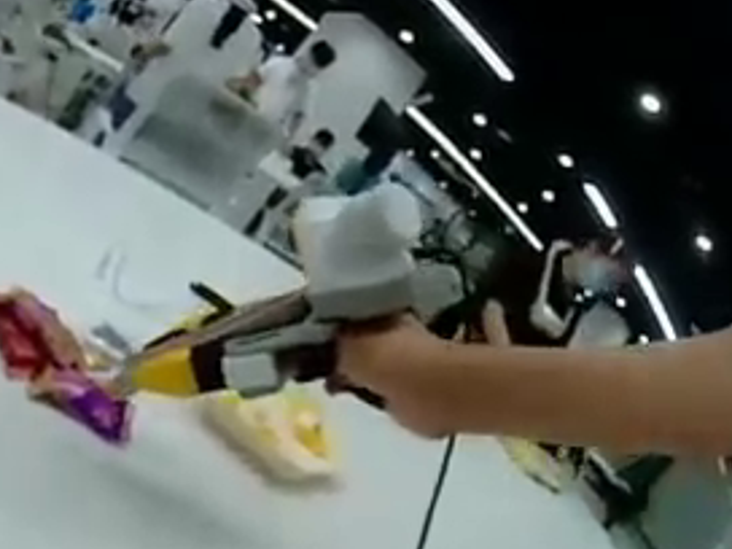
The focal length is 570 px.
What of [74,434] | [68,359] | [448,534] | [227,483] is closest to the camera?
[74,434]

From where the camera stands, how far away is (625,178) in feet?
16.438

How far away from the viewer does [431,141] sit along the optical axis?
18.789 ft

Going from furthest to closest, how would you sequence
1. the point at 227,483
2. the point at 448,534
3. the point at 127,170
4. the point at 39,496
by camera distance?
1. the point at 127,170
2. the point at 448,534
3. the point at 227,483
4. the point at 39,496

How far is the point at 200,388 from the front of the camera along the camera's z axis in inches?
13.14

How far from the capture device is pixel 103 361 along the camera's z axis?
0.448 meters

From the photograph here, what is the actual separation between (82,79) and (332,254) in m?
2.624

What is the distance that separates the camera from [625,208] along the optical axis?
527.0cm

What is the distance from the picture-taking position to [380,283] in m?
0.330

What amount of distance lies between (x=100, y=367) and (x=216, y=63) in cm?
217.2

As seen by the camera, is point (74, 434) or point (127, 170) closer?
point (74, 434)

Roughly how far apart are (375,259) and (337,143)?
421.8cm

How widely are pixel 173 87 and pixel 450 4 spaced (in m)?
3.149

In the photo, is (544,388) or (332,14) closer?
(544,388)

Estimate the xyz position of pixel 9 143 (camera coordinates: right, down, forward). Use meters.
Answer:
(-0.525, -0.219, 0.735)

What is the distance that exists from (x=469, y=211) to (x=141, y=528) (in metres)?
5.678

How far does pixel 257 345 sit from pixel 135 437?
0.521 ft

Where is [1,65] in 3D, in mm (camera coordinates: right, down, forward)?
(-1282, -842, 1723)

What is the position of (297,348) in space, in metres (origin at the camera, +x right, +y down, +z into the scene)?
(-0.040, 0.043, 0.331)

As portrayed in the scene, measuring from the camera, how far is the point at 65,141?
3.079 feet

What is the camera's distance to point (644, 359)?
332mm

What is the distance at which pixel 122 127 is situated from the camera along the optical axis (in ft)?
5.503

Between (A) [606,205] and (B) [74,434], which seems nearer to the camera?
(B) [74,434]
